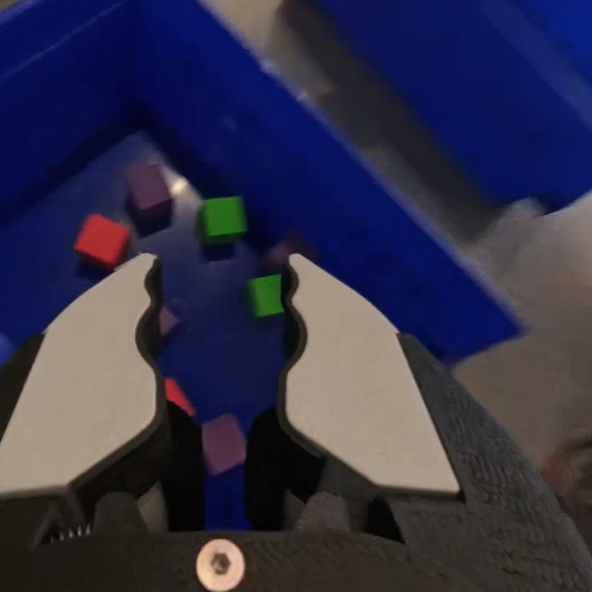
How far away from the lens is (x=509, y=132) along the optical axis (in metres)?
0.316

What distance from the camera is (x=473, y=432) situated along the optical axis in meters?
0.077

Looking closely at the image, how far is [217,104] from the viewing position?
0.237 metres

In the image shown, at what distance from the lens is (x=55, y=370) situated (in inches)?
2.95

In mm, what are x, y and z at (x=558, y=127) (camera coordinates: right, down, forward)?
(162, -109, 292)

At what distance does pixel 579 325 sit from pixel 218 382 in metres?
0.303

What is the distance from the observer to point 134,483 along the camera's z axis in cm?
6.7

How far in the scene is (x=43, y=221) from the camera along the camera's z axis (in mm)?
240

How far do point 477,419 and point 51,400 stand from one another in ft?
0.257

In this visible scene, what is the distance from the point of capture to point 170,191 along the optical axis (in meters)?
0.248

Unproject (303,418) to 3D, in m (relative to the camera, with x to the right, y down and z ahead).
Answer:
(0.000, 0.022, 0.074)

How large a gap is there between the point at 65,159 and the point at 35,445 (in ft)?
0.826

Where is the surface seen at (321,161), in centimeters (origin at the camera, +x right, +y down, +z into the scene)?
(1.1, -7.3, 22.4)

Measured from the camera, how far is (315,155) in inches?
8.80

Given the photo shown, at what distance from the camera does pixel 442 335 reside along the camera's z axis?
264mm
